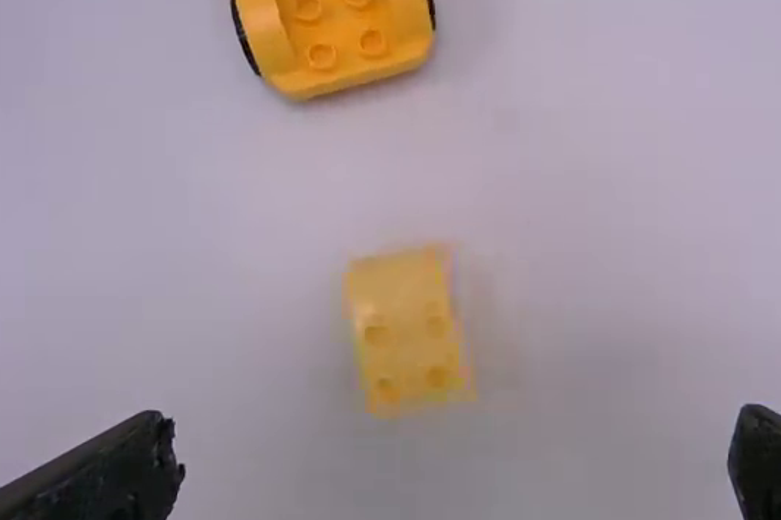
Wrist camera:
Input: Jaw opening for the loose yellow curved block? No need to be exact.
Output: 3 cm.
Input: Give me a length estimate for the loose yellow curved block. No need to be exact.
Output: 5 cm.
